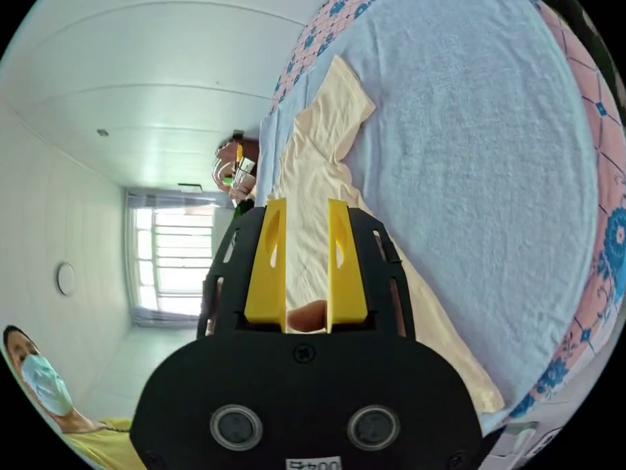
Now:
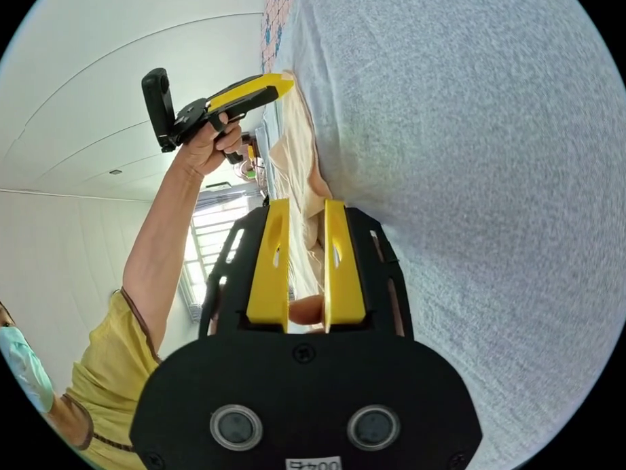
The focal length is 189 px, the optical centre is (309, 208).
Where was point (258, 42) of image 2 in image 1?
[290, 46]
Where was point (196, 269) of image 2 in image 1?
[148, 269]
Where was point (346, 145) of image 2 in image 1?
[388, 73]
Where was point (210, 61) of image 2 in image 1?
[246, 49]
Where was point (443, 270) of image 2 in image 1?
[441, 88]
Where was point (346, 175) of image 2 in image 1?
[386, 86]
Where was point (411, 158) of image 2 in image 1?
[422, 64]
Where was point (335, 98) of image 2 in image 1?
[383, 57]
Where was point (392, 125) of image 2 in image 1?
[414, 57]
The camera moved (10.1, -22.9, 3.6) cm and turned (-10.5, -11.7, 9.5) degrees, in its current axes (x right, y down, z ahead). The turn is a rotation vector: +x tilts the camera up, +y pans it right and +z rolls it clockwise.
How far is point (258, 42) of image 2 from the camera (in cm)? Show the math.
In image 1: (290, 46)
Lens distortion: too large to triangulate
Depth by eye ≈ 54.6 cm
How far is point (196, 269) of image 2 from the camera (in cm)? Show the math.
In image 1: (148, 269)
Lens distortion: too large to triangulate
Depth by eye ≈ 356.0 cm
